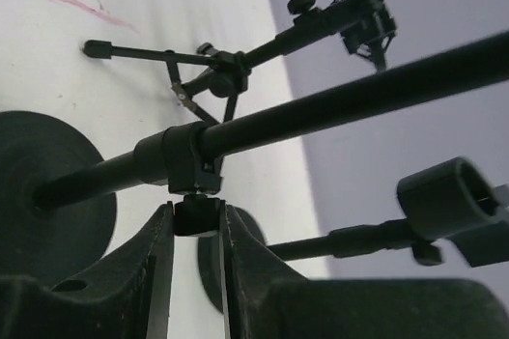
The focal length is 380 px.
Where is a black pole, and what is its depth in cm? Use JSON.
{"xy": [487, 62], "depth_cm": 8.9}
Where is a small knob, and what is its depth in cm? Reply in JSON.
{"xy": [304, 1], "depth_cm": 29.0}
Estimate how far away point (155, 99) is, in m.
0.36
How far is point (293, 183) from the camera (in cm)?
55.9
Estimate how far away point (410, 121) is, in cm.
54.4
